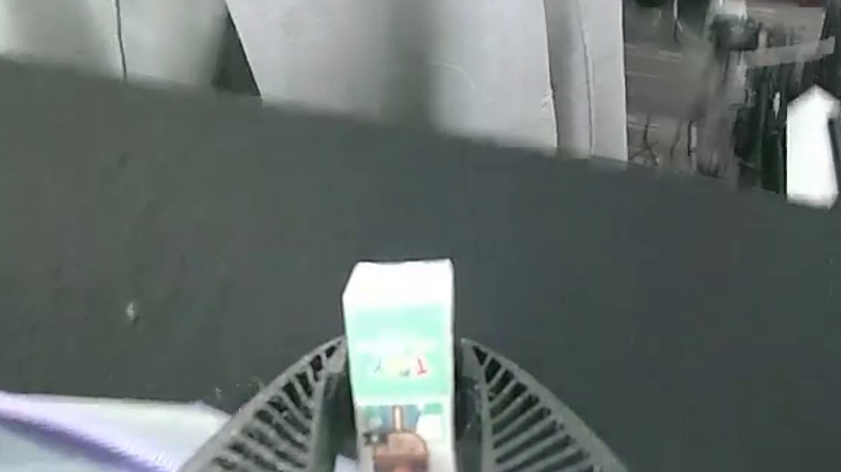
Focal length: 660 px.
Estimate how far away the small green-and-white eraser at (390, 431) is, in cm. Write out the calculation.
Actual span ≈ 1.8 cm
Edge pixels: (357, 432), (452, 430)
Span in the image = √((452 − 357)² + (432 − 430)²) = 95 px
Depth = focal length × actual span ÷ span in the image = 660 × 1.8 ÷ 95 = 12.5 cm
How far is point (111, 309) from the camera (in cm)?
41.9
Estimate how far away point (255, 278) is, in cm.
42.2
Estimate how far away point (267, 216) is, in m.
0.45
